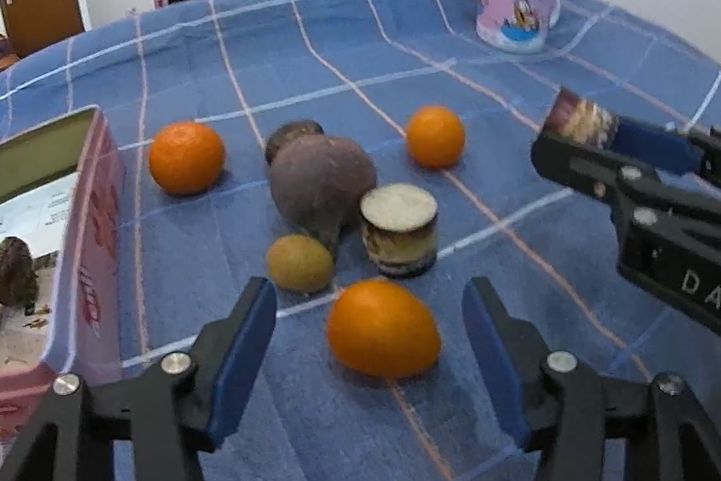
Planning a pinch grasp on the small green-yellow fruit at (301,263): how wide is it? 3 cm
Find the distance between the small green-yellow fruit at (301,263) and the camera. 15 cm
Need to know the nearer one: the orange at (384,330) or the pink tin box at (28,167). the orange
